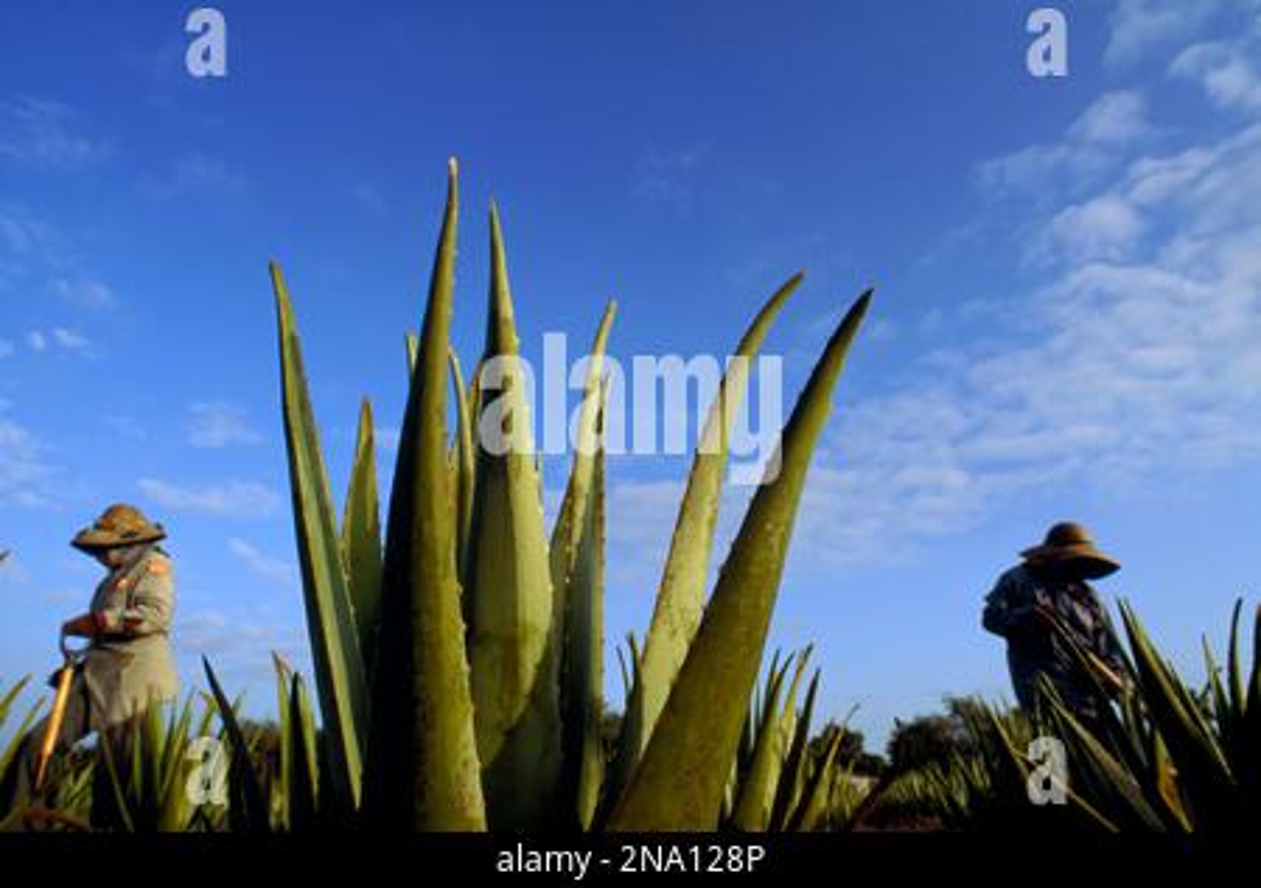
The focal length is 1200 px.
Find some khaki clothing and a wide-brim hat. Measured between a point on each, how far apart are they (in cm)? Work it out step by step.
Khaki clothing: at (133, 640), depth ~ 430.5 cm
Wide-brim hat: at (1071, 550), depth ~ 486.6 cm
Gap in the image plane ~ 357.1 cm
Depth gap = 486.6 - 430.5 = 56.1 cm
Total distance = sqrt(gap in the image plane**2 + depth gap**2) = sqrt(357.1**2 + 56.1**2) = 361.5 cm
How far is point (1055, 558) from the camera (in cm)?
482.8
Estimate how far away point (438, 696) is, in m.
1.287
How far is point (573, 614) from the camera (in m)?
1.495
